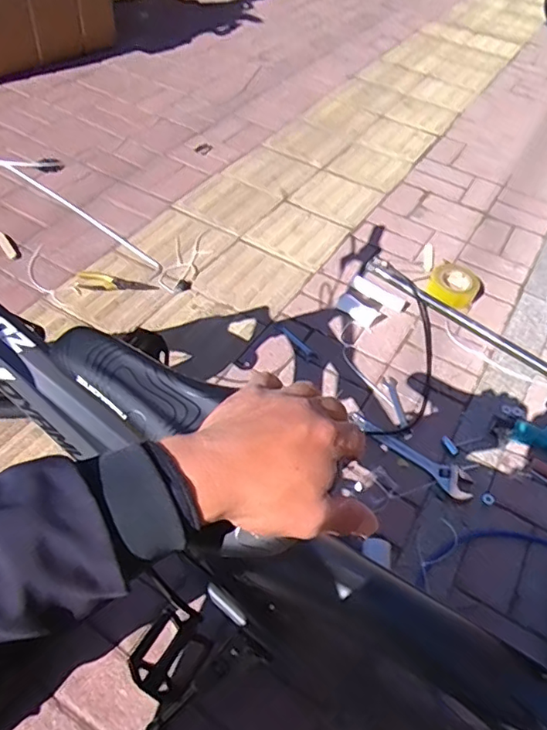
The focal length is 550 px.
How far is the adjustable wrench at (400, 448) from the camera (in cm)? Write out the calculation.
Opposite edges: (354, 412), (470, 500)
Actual span across the view: about 30.6 cm
Span in pixels = sqrt((470 - 354)^2 + (500 - 412)^2) = 146 px
Distance = focal length * actual span / span in pixels = 550 * 30.6 / 146 = 115.3 cm
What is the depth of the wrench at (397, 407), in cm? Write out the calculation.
Opposite edges: (389, 376), (406, 438)
Actual span across the view: about 14.3 cm
Span in pixels = sqrt((406 - 389)^2 + (438 - 376)^2) = 64 px
Distance = focal length * actual span / span in pixels = 550 * 14.3 / 64 = 122.9 cm
